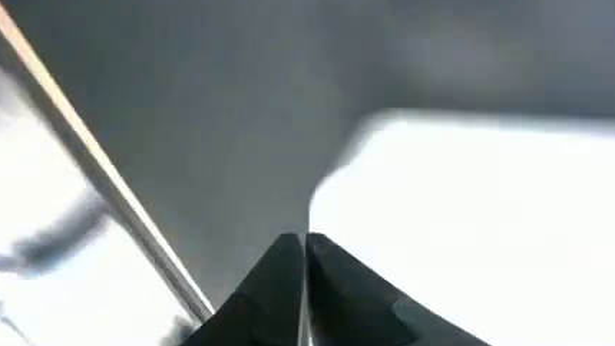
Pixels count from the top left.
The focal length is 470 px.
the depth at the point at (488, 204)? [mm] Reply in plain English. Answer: The distance between the lens and the point at (488, 204) is 256 mm.
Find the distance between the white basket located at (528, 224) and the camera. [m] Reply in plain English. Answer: The range from the camera to the white basket located at (528, 224) is 0.254 m.
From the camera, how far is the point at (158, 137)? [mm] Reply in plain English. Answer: Looking through the camera, the point at (158, 137) is about 296 mm away.
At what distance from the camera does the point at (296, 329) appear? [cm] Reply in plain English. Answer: From the lens, the point at (296, 329) is about 6.4 cm away.
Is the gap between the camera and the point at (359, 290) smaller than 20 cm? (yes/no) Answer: Yes.
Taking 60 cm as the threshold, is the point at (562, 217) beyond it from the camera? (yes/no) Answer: No.
